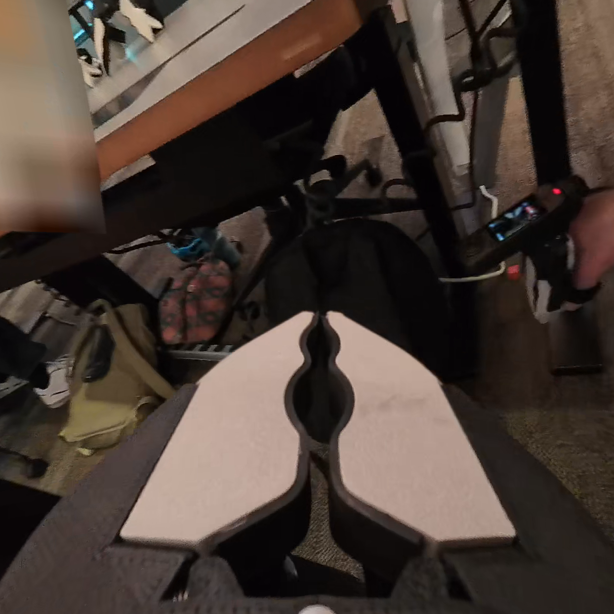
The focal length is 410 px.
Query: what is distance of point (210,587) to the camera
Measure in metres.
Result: 0.053 m
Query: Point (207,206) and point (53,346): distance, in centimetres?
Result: 183.3 cm
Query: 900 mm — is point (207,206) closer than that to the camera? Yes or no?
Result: Yes
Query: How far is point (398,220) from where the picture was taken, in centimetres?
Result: 125.0 cm
